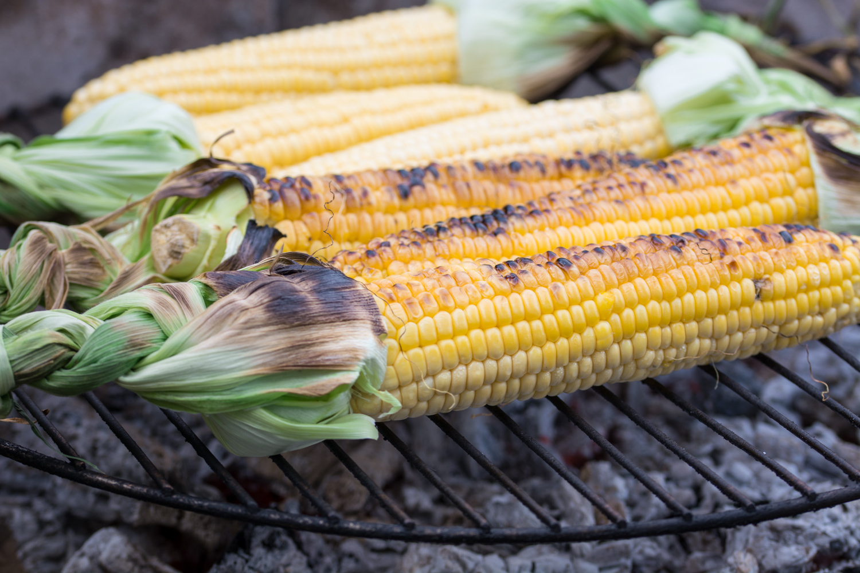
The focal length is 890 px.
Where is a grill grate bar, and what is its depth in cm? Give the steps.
Location: (734, 438)
Opposite edges: (646, 378), (816, 495)
Size in pixels = √((816 − 646)² + (495 − 378)²) = 206 px
True size ≈ 6.3 cm
Distance from the camera = focal length × true size / size in pixels = 890 × 6.3 / 206 = 27.2 cm
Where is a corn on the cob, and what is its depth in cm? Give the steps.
Location: (620, 207)
Opposite edges: (338, 266), (809, 169)
Size in pixels = √((809 − 338)² + (266 − 169)²) = 481 px
True size ≈ 16.7 cm
Distance from the camera = focal length × true size / size in pixels = 890 × 16.7 / 481 = 30.9 cm
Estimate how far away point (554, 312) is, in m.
0.265
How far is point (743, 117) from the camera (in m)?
0.363
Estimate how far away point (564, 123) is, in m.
0.367
